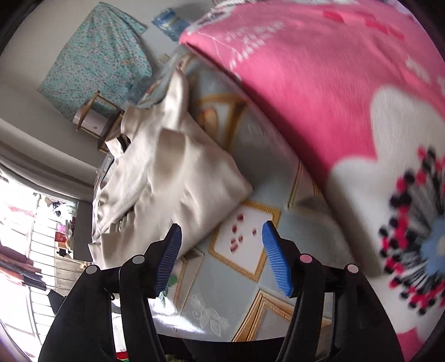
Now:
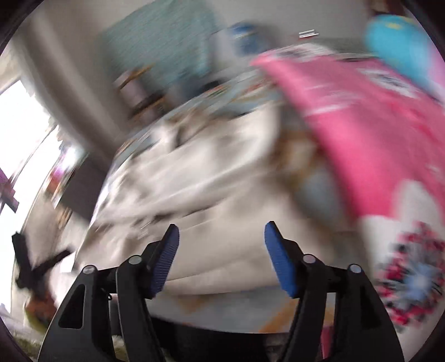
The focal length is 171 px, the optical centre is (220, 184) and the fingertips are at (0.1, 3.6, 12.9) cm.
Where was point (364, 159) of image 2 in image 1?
[307, 87]
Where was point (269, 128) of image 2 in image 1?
[177, 97]
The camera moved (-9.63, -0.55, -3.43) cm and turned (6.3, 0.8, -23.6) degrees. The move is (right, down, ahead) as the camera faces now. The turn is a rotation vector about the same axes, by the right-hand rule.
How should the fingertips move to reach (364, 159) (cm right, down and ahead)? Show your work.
Same point in image 1: (307, 87)
Lens distortion: too large to triangulate
Estimated depth ≈ 18.3 cm
Right of the camera ≈ 21.0 cm
Down from the camera ≈ -3.6 cm
From the fingertips = (right, down, depth) - fingertips = (21.0, -3.6, 18.3) - (0.1, 3.6, 12.9) = (20.9, -7.2, 5.4) cm
Between the fingers? no
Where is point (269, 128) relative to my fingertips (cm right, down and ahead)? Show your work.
Same point in image 1: (177, 97)
Lens distortion: significant, but it mostly cancels in the depth
Corrected for the turn = (177, 97) rotated by (-6.3, -0.8, 23.6) degrees = (210, 109)
Parallax in x = 210 - 269 = -59 px
Pixels from centre = 210 - 220 = -10 px
Depth = (focal length * move right - pixels from centre * move ahead) / parallax = (171 * (-9.63) - (-10) * (-3.43)) / (-59) = (-1646.73 - 34.3) / (-59) = -1681.03 / (-59) = 28.5 cm
Right of the camera ≈ 8.7 cm
Down from the camera ≈ -9.9 cm
From the fingertips = (right, down, depth) - fingertips = (8.7, -9.9, 28.5) - (0.1, 3.6, 12.9) = (8.6, -13.5, 15.6) cm
Between the fingers? no
